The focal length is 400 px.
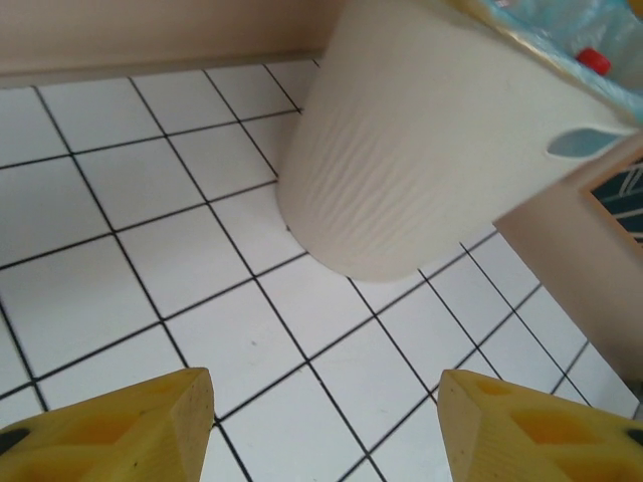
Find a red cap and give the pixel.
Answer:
(593, 61)

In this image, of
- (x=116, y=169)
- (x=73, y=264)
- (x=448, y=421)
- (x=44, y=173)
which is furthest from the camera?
(x=116, y=169)

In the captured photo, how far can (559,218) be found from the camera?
606 millimetres

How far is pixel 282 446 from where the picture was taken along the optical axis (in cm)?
34.0

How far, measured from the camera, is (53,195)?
37.1cm

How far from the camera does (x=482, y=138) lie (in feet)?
0.877

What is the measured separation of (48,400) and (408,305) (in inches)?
14.09

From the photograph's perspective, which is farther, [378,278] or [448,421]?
[378,278]

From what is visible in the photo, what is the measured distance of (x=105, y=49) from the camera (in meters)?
0.477

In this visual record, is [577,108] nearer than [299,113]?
Yes

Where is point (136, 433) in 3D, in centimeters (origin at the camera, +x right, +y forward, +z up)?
(-3.0, 6.3, -3.1)

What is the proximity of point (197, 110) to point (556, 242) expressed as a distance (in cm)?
56.5

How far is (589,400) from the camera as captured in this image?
508 mm

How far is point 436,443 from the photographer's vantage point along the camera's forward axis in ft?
1.301

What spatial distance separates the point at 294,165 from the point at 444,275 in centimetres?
25.2

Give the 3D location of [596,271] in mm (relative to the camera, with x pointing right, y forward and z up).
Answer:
(417, 593, -43)

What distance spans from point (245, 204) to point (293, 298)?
4.84 inches

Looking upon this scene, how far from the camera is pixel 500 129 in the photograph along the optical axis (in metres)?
0.258
